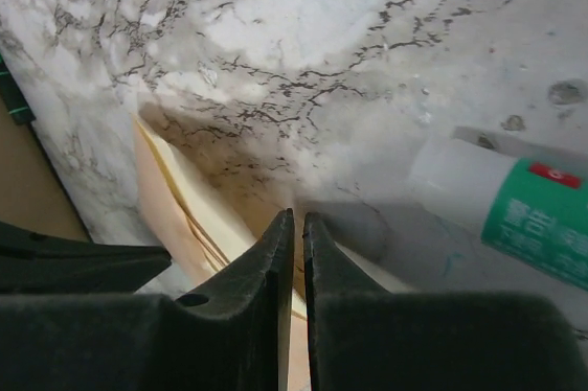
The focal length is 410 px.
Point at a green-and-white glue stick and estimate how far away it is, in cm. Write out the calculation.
Pixel: (550, 219)
Opposite edges: (521, 260), (563, 172)
Apparent size = sqrt((563 - 521)^2 + (260 - 172)^2) = 98 px
Real size: about 1.8 cm
Depth = focal length * real size / apparent size = 410 * 1.8 / 98 = 7.5 cm
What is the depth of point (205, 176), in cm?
19.9
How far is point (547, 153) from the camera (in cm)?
8.4
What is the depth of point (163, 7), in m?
0.158
